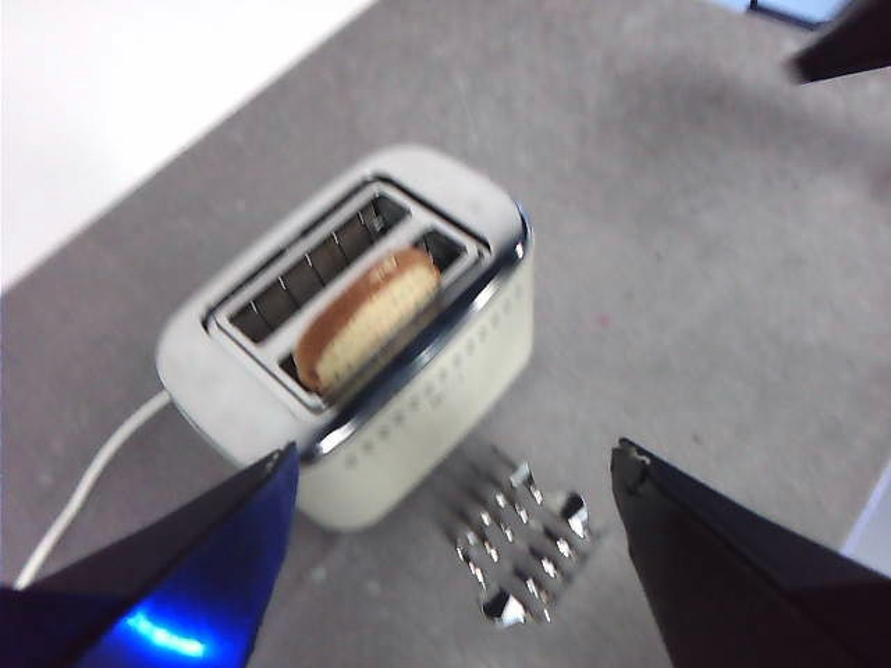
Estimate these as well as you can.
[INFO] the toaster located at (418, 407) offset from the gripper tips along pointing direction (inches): 10
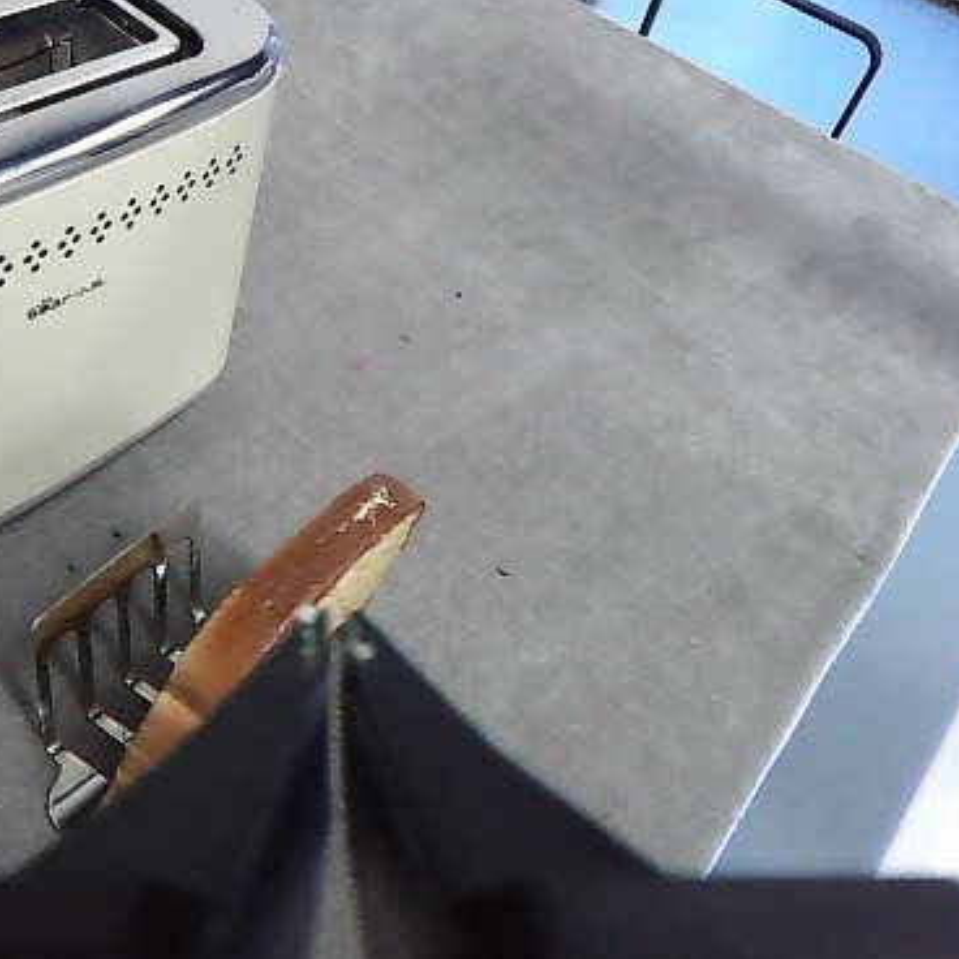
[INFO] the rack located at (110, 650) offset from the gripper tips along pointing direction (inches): 11
